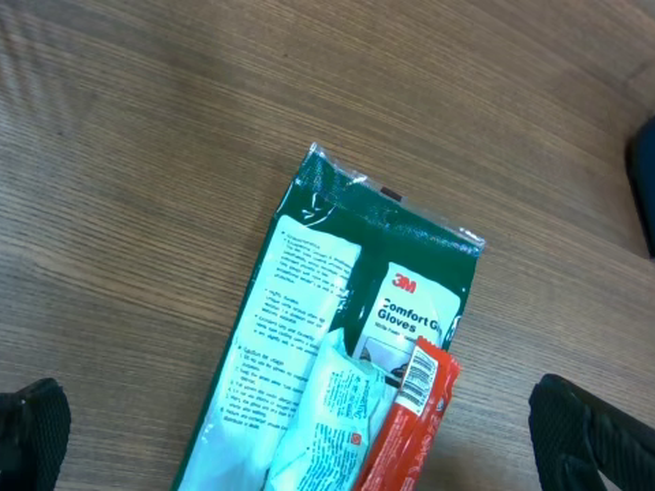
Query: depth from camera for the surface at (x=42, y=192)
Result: 0.22 m
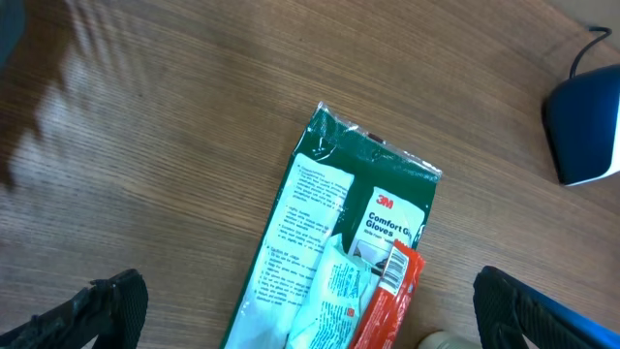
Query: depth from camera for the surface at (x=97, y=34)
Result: 0.23 m
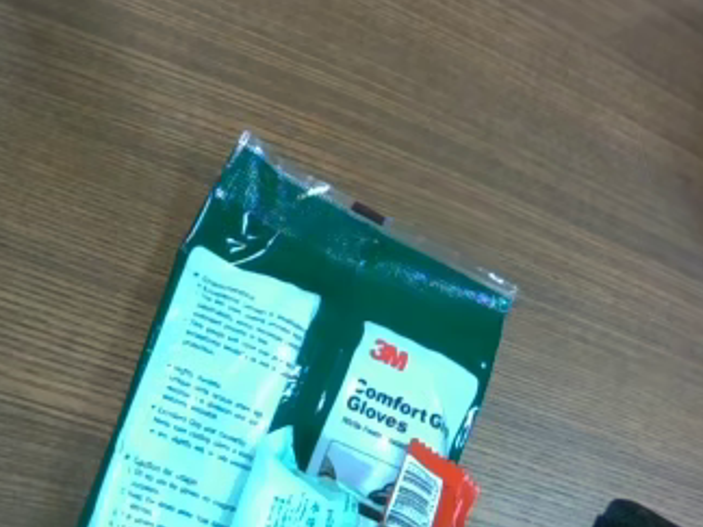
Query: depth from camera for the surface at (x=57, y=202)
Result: 0.24 m
